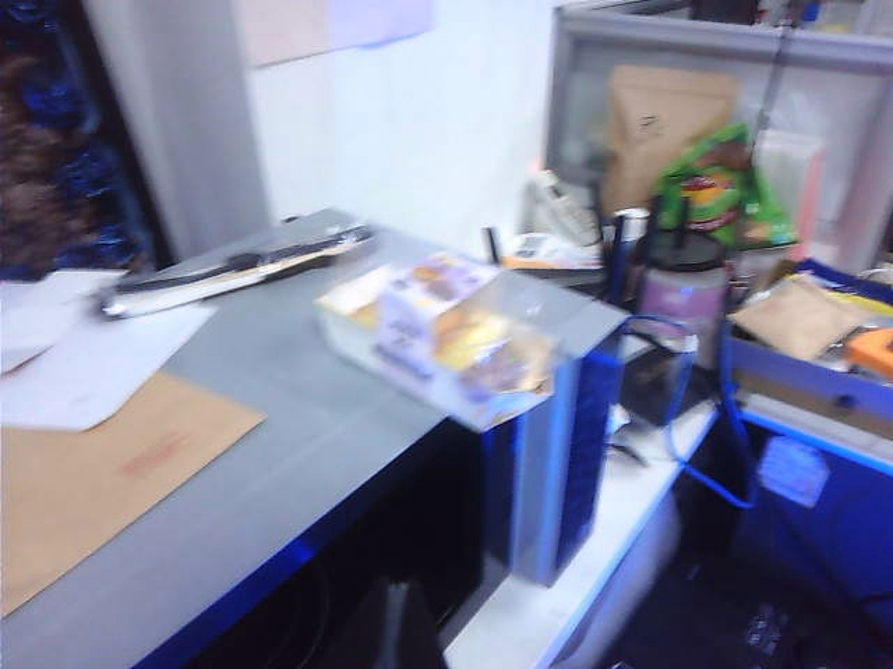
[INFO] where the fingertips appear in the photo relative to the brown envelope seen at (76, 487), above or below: Below.
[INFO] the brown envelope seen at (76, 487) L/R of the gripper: Left.
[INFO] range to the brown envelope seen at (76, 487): 30.6 centimetres.
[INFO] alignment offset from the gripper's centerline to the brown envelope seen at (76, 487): Left: 17.6 centimetres; down: 13.2 centimetres.
